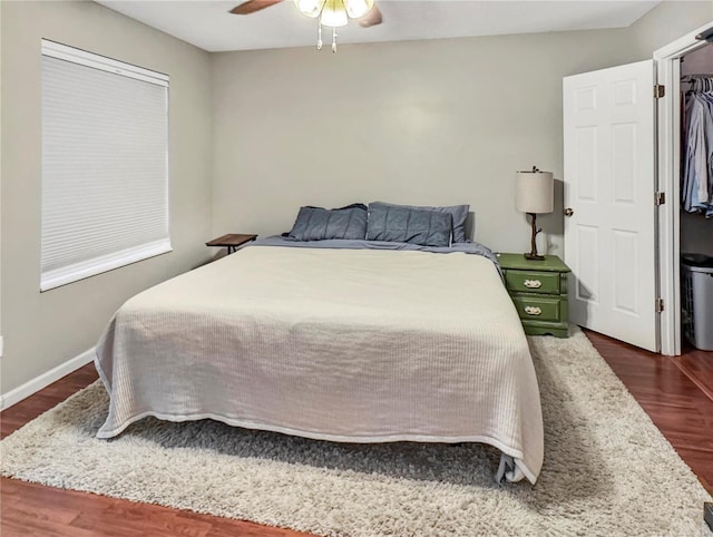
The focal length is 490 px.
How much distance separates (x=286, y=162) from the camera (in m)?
4.66

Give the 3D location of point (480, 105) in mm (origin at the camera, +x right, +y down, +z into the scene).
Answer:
(1078, -1416, 4223)

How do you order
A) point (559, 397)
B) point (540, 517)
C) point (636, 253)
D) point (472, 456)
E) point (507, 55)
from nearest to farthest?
point (540, 517), point (472, 456), point (559, 397), point (636, 253), point (507, 55)

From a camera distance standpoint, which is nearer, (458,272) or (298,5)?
(298,5)

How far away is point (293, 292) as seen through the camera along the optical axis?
8.00 ft

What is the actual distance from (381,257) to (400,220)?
74cm

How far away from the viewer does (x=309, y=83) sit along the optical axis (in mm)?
4531

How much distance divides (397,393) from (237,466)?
29.5 inches

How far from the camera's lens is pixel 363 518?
1.75 metres

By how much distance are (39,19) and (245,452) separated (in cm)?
263

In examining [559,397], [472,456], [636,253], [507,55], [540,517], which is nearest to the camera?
[540,517]

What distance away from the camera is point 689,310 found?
3.58 meters

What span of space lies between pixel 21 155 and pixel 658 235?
13.1 ft

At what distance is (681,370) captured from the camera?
310cm

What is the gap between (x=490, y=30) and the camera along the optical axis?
3.97 m

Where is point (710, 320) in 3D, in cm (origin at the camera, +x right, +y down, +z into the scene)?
(249, 36, 343)

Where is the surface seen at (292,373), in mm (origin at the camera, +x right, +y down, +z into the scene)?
(-276, 454, 2100)

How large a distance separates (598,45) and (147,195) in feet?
12.7

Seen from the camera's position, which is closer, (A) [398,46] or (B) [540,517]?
(B) [540,517]

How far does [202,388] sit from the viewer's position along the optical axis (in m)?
2.21

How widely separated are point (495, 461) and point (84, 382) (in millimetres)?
2394

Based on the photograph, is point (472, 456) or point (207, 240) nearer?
point (472, 456)

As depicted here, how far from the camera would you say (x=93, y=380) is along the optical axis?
117 inches
